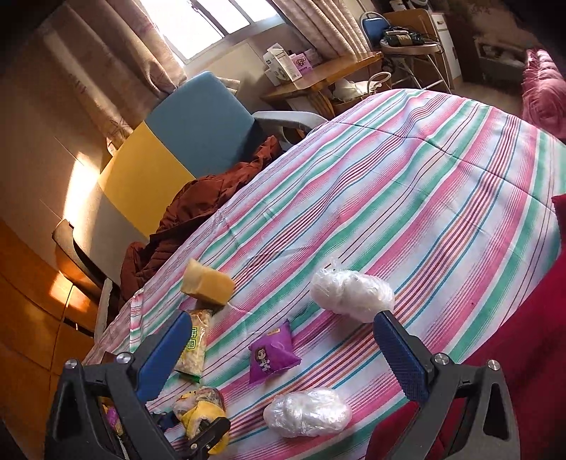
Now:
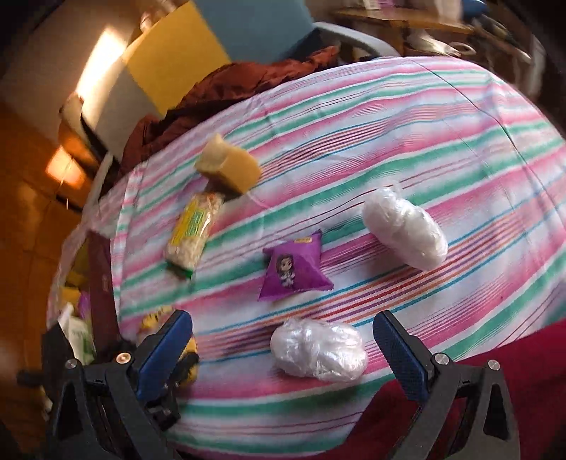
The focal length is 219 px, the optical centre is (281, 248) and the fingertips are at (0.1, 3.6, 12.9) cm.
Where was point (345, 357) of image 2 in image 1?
[324, 413]
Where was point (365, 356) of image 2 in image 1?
[347, 409]
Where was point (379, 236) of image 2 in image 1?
[330, 309]
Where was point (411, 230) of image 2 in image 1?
[351, 294]
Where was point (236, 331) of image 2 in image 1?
[243, 415]
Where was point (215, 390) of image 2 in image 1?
out of view
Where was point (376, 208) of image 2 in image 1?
[317, 289]
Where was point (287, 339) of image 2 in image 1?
[274, 410]
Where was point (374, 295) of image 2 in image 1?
[344, 357]
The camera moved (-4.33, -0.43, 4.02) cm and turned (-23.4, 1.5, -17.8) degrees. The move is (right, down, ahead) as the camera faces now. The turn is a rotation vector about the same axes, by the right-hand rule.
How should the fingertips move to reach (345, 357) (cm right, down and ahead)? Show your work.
In image 1: (324, 413)
Lens distortion: too large to triangulate
Depth ≈ 12.3 cm
Right of the camera ≈ 4.1 cm
Down from the camera ≈ 7.0 cm
Offset = (right, down, depth) − fingertips = (4.1, 7.0, 12.3) − (0.1, 3.6, 12.9) = (4.0, 3.4, -0.6) cm
Between the fingers? no
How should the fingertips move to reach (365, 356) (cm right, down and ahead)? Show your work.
In image 1: (347, 409)
Lens distortion: too large to triangulate
Depth ≈ 12.8 cm
Right of the camera ≈ 5.7 cm
Down from the camera ≈ 7.4 cm
Offset = (right, down, depth) − fingertips = (5.7, 7.4, 12.8) − (0.1, 3.6, 12.9) = (5.6, 3.8, -0.1) cm
Between the fingers? no
